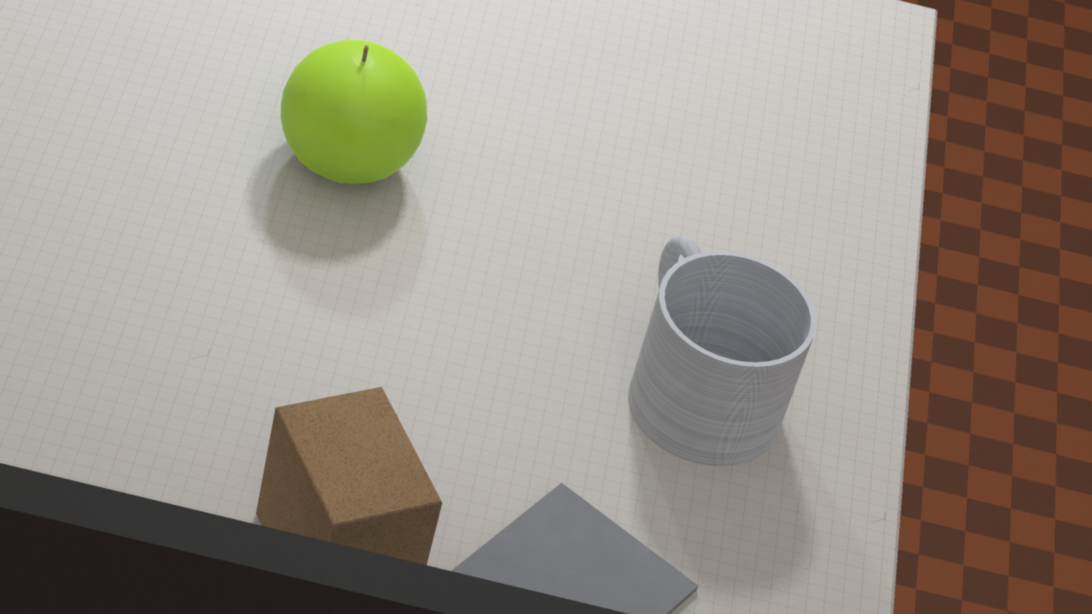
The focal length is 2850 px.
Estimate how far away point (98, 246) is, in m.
1.559
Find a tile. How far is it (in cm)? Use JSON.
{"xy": [579, 558], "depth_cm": 146.1}
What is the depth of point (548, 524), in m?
1.474
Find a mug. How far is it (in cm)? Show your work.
Position in the image: (729, 323)
Edge pixels: (687, 459), (749, 255)
Size in pixels = sqrt((749 - 687)^2 + (459 - 255)^2) = 213 px
Real size ≈ 11.5 cm
Depth = focal length * real size / size in pixels = 2850 * 11.5 / 213 = 153.9 cm
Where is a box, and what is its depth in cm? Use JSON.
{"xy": [349, 477], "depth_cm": 136.6}
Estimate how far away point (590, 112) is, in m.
1.720
